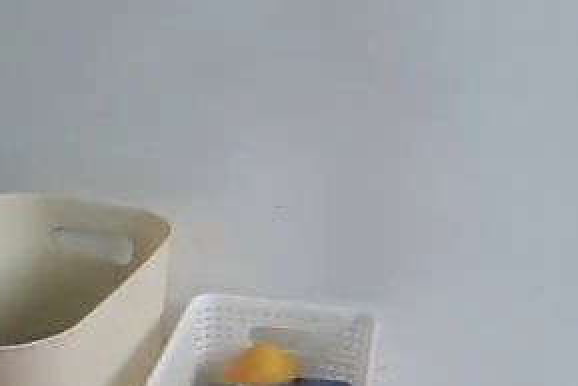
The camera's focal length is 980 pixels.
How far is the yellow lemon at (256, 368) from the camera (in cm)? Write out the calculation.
True span ≈ 5.4 cm
Edges: (227, 368), (297, 368)
Apparent span = 297 - 227 = 70 px
Depth = focal length * true span / apparent span = 980 * 5.4 / 70 = 75.6 cm
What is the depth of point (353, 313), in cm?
76.9
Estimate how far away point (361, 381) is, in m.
0.707
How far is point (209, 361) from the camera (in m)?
0.794
